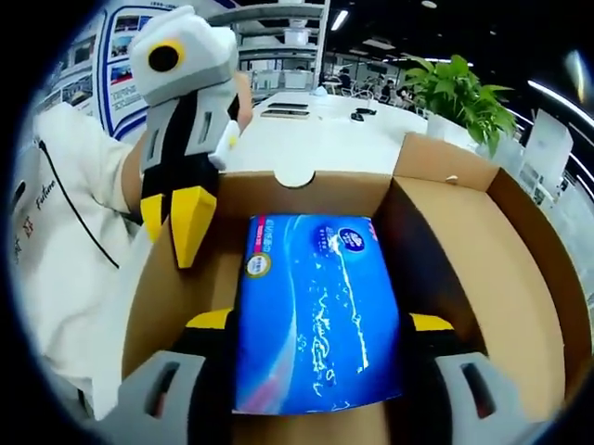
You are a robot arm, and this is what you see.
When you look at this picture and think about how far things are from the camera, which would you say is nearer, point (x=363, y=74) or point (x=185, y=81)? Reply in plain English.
Between point (x=363, y=74) and point (x=185, y=81), the one closer to the camera is point (x=185, y=81).
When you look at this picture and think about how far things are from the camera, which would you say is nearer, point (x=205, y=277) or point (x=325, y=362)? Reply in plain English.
Between point (x=205, y=277) and point (x=325, y=362), the one closer to the camera is point (x=325, y=362).
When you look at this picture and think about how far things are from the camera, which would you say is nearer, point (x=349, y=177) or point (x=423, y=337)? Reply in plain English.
Between point (x=349, y=177) and point (x=423, y=337), the one closer to the camera is point (x=423, y=337).
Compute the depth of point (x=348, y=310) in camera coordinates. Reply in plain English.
Point (x=348, y=310) is at a depth of 96 mm.
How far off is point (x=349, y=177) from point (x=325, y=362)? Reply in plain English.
Point (x=325, y=362) and point (x=349, y=177) sit about 112 mm from each other.
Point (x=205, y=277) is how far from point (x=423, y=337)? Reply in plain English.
Between point (x=423, y=337) and point (x=205, y=277), the distance is 160 mm.
